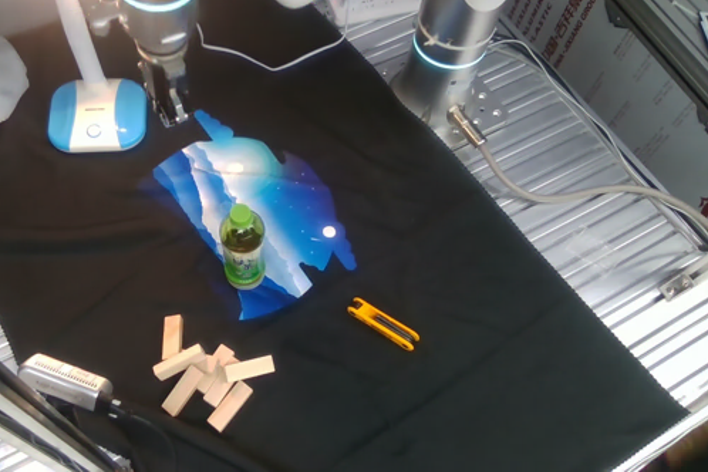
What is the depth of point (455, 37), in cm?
102.6
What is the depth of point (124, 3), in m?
0.76
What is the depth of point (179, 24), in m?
0.79
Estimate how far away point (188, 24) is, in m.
0.80
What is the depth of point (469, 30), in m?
1.01
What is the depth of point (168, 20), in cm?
77.1
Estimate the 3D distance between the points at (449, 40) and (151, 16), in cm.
50.0
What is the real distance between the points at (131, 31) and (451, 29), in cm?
49.9
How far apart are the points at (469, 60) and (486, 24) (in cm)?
7.7
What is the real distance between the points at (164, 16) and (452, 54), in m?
0.51
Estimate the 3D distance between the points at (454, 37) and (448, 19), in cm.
3.6
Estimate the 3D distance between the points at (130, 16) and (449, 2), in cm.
48.4
